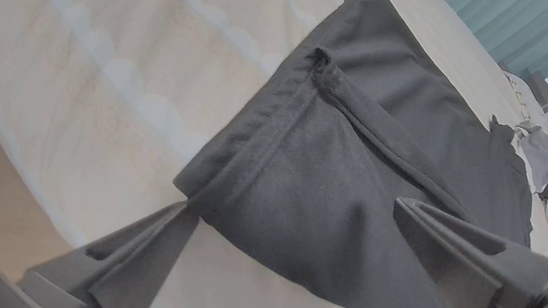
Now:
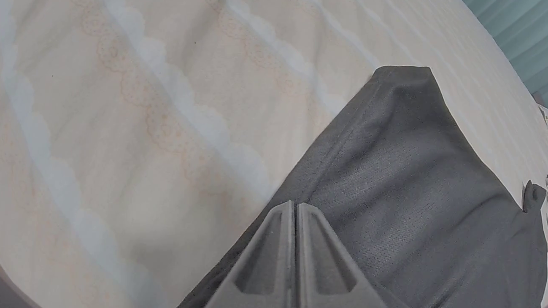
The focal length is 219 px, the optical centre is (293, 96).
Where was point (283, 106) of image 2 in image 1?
[266, 11]
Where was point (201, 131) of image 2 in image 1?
[208, 17]
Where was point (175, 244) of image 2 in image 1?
[191, 83]
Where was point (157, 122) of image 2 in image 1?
[177, 9]
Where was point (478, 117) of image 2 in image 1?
[433, 55]
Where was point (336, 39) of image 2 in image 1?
out of view
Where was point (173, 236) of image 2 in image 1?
[190, 77]
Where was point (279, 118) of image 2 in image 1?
[264, 17]
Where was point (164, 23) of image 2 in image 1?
out of view
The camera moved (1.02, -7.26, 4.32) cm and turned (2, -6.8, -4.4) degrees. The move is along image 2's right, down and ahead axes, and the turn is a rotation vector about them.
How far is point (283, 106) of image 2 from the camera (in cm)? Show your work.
Same point in image 1: (266, 11)
Lens distortion: small
Corrected for the turn = (266, 11) rotated by (-2, 6.8, 4.4) degrees = (298, 19)
Shift in y = 19 − 106 = -87 px
Pixels from centre = 19 − 96 = -77 px
Depth = (focal length × move down − pixels from centre × move ahead) / shift = (219 × (-7.26) − (-77) × 4.32) / (-87) = (-1589.94 − (-332.64)) / (-87) = -1257.3 / (-87) = 14.5 cm
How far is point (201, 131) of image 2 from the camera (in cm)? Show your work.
Same point in image 1: (208, 17)
Lens distortion: too large to triangulate
Estimated depth ≈ 10.9 cm
